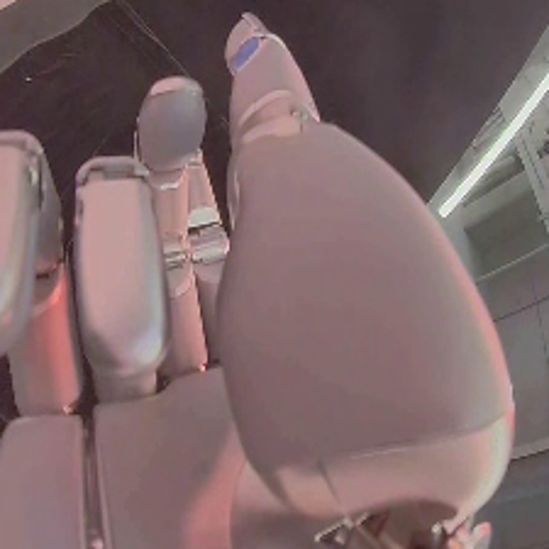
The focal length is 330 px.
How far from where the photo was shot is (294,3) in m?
0.921

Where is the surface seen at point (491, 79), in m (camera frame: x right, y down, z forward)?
(0.912, -0.587, 1.075)

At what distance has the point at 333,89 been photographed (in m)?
1.099

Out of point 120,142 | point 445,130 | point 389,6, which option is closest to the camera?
point 120,142

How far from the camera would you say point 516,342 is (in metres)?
2.397

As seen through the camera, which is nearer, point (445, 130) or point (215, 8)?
point (215, 8)

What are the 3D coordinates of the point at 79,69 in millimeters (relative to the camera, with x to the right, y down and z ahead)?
(-440, -343, 586)

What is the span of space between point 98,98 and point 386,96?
0.997 meters

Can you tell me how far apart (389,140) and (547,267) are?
7.102 ft

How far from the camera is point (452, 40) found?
996 millimetres

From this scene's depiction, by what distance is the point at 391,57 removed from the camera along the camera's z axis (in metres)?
1.038

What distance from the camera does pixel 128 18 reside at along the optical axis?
63.2 centimetres

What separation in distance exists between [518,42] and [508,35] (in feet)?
0.210

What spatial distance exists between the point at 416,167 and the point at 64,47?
131.1cm

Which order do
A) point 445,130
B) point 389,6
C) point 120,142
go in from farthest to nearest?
point 445,130, point 389,6, point 120,142

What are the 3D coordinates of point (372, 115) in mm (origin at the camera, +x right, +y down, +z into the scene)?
(383, -475, 1165)

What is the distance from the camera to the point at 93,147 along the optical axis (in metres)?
0.652

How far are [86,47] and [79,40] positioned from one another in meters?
0.022

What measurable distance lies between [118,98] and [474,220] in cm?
320.3

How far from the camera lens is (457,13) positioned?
93.8cm

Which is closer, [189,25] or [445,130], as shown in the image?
[189,25]

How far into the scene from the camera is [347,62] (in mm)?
1045

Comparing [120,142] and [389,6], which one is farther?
[389,6]
